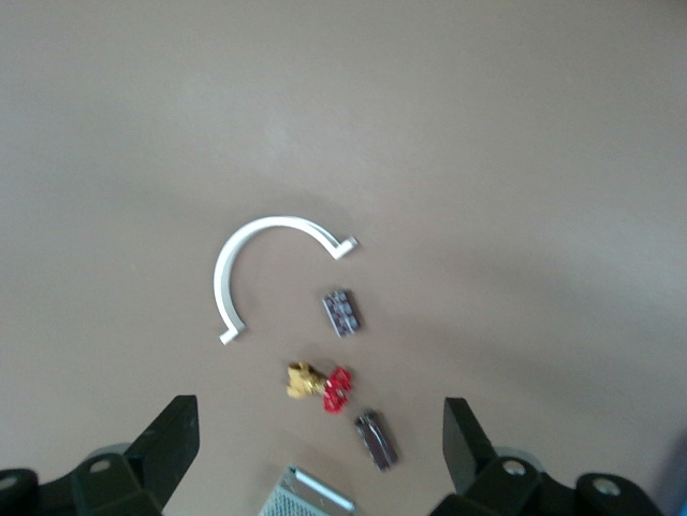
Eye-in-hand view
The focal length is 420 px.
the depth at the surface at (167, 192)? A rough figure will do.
approximately 507 mm

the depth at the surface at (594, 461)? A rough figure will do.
approximately 466 mm

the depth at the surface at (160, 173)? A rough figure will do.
approximately 505 mm

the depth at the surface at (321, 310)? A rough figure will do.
approximately 495 mm

